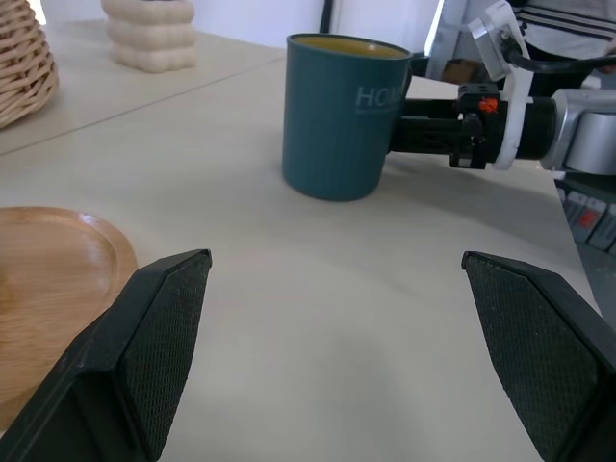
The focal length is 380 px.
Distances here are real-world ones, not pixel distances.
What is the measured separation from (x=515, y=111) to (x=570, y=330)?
229 mm

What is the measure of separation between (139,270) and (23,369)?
91 mm

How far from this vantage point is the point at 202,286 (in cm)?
9.6

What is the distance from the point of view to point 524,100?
0.809 feet

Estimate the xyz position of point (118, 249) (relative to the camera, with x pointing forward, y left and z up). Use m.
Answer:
(0.181, 0.091, -0.008)

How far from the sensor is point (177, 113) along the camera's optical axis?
0.371 m

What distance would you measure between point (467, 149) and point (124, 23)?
425mm

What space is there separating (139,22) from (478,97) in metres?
0.395

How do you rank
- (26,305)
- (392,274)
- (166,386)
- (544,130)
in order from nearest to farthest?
(166,386), (26,305), (392,274), (544,130)

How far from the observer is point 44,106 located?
345 millimetres

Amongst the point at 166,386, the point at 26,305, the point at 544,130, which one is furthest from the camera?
the point at 544,130

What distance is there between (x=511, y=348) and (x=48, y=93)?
39.4cm

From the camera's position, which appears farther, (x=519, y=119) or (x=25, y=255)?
(x=519, y=119)

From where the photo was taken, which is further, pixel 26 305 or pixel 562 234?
pixel 562 234

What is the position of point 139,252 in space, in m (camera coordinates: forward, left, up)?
(0.199, 0.089, -0.010)

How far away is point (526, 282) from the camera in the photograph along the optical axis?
7.6 cm

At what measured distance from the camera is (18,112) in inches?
11.76

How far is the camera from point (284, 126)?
0.256m

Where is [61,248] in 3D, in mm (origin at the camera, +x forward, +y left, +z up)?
(181, 119, -8)

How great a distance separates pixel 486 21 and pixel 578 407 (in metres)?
0.265

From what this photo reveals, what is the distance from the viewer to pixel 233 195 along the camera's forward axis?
0.258m

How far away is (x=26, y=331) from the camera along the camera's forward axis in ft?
0.470

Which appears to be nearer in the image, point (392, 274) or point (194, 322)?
point (194, 322)
